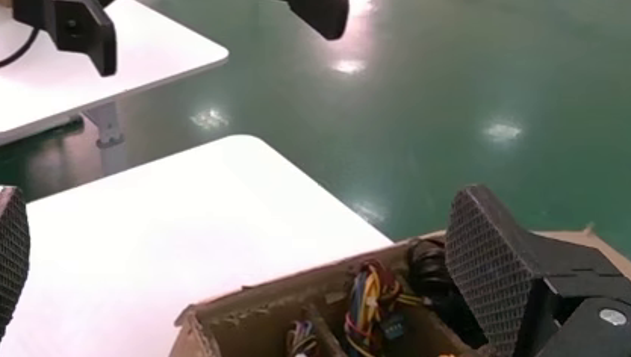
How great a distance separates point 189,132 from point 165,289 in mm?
1576

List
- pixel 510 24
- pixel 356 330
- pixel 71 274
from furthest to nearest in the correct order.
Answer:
pixel 510 24, pixel 71 274, pixel 356 330

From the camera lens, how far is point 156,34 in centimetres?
147.2

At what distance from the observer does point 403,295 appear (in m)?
0.522

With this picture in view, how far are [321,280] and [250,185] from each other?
55.8cm

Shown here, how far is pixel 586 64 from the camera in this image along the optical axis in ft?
9.586

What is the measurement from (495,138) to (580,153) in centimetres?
26.4

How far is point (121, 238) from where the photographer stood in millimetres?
934

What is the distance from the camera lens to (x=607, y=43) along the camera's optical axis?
3111 mm

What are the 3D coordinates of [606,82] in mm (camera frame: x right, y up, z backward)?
(1100, 375, -2794)

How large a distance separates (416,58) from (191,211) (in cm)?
210.6

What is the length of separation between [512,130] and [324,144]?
2.178 ft

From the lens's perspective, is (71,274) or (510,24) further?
(510,24)

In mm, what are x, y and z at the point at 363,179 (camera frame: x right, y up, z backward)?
(142, -1, -2187)

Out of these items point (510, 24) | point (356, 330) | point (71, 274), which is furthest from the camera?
point (510, 24)

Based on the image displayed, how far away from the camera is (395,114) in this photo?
254.6 cm

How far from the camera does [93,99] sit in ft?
3.936

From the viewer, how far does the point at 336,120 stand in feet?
8.161

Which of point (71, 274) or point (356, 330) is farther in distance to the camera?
point (71, 274)

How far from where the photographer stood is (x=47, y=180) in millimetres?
2066

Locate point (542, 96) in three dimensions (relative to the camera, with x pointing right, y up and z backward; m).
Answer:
(0.835, 0.314, -2.686)

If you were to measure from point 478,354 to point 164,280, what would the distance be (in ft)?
1.638
